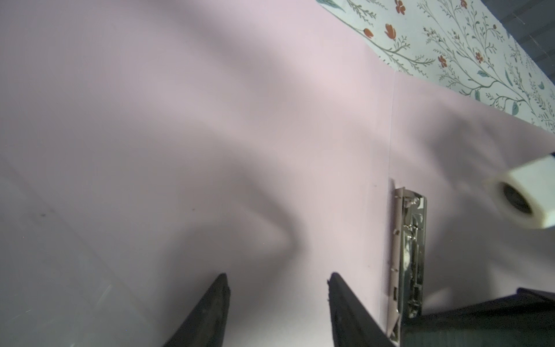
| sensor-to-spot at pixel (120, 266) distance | 0.09 m |
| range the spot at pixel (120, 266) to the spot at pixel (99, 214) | 0.02 m |
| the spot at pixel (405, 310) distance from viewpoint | 0.13 m |
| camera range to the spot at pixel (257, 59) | 0.12 m |
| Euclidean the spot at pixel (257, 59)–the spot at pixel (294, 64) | 0.03 m |
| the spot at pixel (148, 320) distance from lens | 0.09 m |
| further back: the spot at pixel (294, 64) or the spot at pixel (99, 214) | The spot at pixel (294, 64) |
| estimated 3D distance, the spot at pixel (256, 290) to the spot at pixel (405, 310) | 0.10 m |
